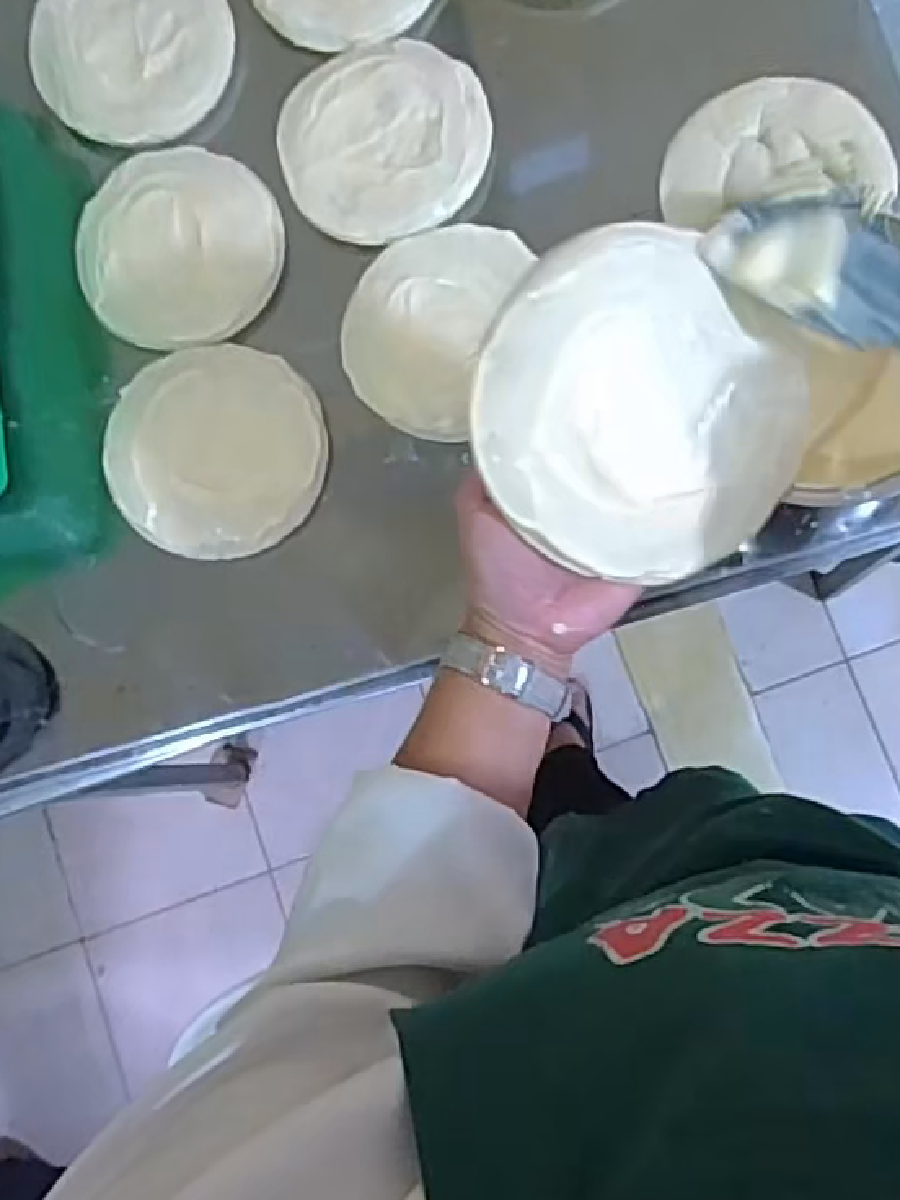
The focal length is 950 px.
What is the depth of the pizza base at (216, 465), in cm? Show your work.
Endpoints: (103, 453), (329, 453)
Actual size: about 15.6 cm
Apparent size = 329 - 103 = 226 px
Depth = focal length * actual size / apparent size = 950 * 15.6 / 226 = 65.6 cm
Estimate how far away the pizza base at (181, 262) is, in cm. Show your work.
Endpoints: (75, 248), (286, 248)
Actual size: about 15.0 cm
Apparent size = 286 - 75 = 211 px
Depth = focal length * actual size / apparent size = 950 * 15.0 / 211 = 67.5 cm
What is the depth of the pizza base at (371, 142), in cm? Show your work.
Endpoints: (275, 142), (492, 142)
Actual size: about 15.6 cm
Apparent size = 492 - 275 = 217 px
Depth = focal length * actual size / apparent size = 950 * 15.6 / 217 = 68.3 cm
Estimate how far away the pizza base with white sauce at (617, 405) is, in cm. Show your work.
Endpoints: (638, 222), (640, 588)
Actual size: about 16.0 cm
Apparent size = sqrt((640 - 638)^2 + (588 - 222)^2) = 366 px
Depth = focal length * actual size / apparent size = 950 * 16.0 / 366 = 41.5 cm
